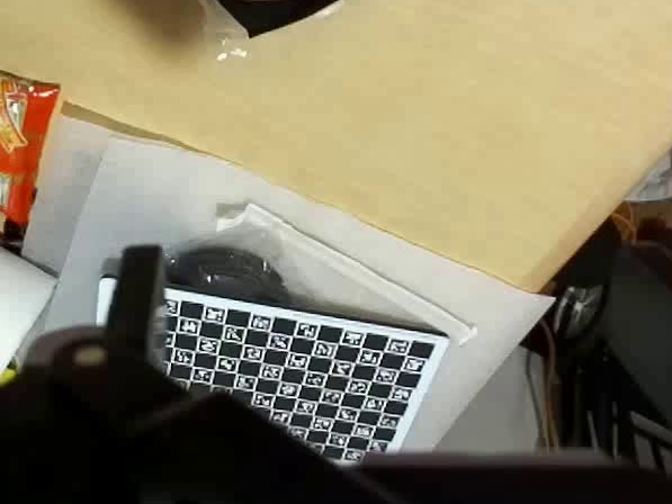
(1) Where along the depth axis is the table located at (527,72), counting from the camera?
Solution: 593 mm.
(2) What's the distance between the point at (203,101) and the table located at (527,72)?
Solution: 239 mm.
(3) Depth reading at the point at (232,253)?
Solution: 694 mm.
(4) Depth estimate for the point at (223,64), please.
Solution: 610 mm.
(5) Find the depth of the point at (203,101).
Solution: 630 mm.
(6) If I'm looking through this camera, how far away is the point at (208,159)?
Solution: 656 mm.
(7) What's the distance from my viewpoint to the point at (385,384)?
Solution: 755 mm.
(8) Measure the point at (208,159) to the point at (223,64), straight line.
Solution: 83 mm.
